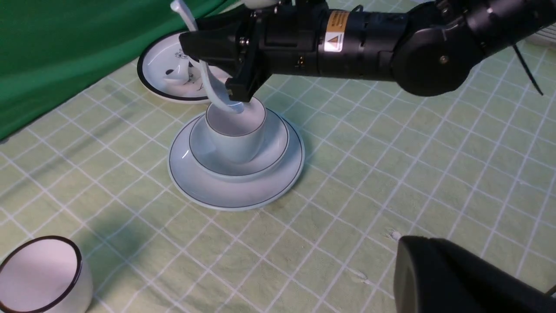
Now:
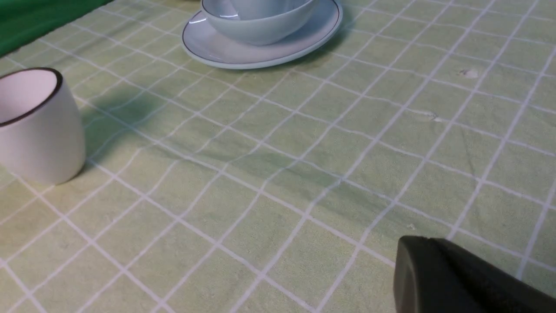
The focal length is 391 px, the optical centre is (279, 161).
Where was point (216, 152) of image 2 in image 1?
[200, 298]
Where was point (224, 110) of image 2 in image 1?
[205, 249]
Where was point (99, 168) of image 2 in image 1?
[104, 305]
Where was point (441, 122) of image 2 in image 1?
[369, 285]
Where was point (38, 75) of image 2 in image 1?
[60, 246]
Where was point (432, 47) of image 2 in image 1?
[371, 198]
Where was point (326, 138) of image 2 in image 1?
[285, 292]
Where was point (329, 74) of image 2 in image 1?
[291, 219]
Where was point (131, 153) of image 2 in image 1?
[129, 293]
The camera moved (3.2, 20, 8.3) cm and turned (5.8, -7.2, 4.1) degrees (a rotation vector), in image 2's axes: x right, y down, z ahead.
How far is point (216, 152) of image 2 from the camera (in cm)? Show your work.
In image 1: (200, 298)
Lens distortion: small
Corrected for the turn = (200, 298) rotated by (-5.8, 7.2, -4.1) degrees = (260, 345)
Shift in y = 345 - 152 = 193 px
Pixels from centre = 345 - 161 = 184 px
Depth = (focal length * move down - pixels from centre * move ahead) / shift = (391 * 20 - 184 * 8.3) / 193 = (7820 - 1527.2) / 193 = 6292.8 / 193 = 32.6 cm
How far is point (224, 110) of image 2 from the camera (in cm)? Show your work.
In image 1: (205, 249)
Lens distortion: small
Corrected for the turn = (205, 249) rotated by (-5.8, 7.2, -4.1) degrees = (262, 293)
Shift in y = 293 - 110 = 183 px
Pixels from centre = 293 - 161 = 132 px
Depth = (focal length * move down - pixels from centre * move ahead) / shift = (391 * 20 - 132 * 8.3) / 183 = (7820 - 1095.6) / 183 = 6724.4 / 183 = 36.7 cm
